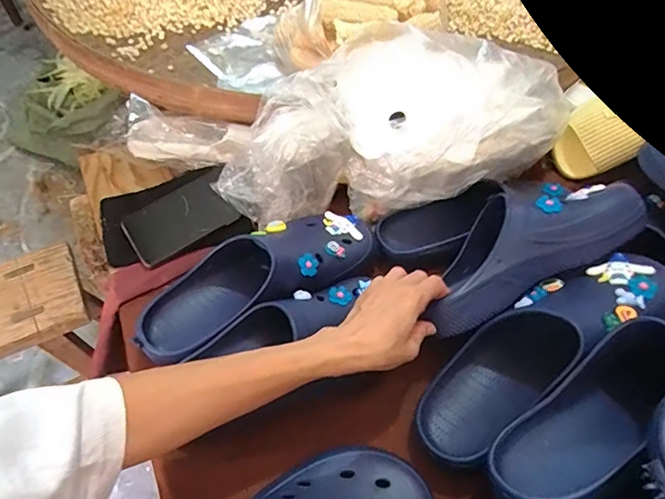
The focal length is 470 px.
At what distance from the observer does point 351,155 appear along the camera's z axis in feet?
2.038

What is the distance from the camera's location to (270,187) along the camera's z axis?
1.912ft

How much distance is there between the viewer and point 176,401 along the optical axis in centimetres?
35.6

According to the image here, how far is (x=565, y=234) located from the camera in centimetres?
48.8

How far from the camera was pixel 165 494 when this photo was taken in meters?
0.458

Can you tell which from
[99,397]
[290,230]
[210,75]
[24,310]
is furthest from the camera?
[210,75]

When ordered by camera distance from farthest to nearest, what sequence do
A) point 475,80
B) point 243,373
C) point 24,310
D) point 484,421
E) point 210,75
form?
1. point 210,75
2. point 24,310
3. point 475,80
4. point 484,421
5. point 243,373

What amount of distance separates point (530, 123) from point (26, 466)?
56.1 cm

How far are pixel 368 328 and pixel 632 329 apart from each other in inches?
8.77

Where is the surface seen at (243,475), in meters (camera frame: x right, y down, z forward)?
(-0.087, 0.222, 0.466)

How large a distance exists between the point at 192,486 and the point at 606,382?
1.302 feet

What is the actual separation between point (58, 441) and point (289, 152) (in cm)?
37.0

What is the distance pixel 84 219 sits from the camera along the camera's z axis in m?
0.698

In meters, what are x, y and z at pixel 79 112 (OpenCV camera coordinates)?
(-0.815, -0.442, 1.526)

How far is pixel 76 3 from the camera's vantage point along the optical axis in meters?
0.934

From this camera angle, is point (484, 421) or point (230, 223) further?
point (230, 223)

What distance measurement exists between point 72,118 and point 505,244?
152.1cm

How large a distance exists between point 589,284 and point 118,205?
22.96 inches

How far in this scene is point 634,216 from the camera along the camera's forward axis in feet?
1.647

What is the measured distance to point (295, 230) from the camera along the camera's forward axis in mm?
585

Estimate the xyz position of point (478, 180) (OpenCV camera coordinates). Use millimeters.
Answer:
(183, -86, 593)

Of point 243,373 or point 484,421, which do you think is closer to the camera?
point 243,373
